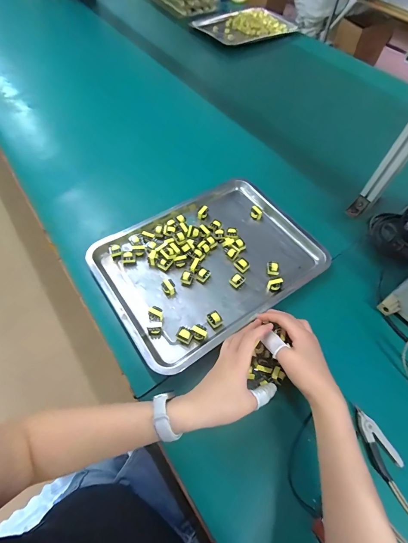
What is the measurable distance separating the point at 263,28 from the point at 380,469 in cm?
136.5

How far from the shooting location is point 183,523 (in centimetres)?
41.6

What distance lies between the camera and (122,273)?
0.531 m

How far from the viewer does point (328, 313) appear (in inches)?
21.56

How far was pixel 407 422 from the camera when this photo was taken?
1.480ft

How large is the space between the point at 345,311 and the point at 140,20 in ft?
4.360

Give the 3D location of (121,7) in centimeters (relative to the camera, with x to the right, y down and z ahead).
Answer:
(-33.7, -108.2, 115.2)

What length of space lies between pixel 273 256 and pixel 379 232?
0.244 m

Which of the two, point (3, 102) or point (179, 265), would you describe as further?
point (3, 102)

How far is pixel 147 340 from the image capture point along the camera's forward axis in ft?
1.526

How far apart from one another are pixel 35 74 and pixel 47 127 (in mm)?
269

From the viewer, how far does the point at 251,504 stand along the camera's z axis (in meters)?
0.374

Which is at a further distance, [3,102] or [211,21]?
[211,21]

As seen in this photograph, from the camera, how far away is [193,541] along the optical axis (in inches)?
15.83

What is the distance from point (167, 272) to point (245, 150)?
0.702 m

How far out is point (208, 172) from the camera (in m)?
1.003

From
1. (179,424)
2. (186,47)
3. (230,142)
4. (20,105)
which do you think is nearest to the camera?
(179,424)

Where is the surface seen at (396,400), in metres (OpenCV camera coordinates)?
(0.320, 0.215, 0.468)

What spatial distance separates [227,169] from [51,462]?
0.967 m

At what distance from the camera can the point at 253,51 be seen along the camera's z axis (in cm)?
109.6

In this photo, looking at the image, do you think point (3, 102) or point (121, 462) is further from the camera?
point (3, 102)

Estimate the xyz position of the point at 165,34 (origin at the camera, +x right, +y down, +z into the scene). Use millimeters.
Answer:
(-151, -922, 1094)

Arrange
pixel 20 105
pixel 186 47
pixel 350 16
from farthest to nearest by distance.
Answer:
1. pixel 350 16
2. pixel 186 47
3. pixel 20 105
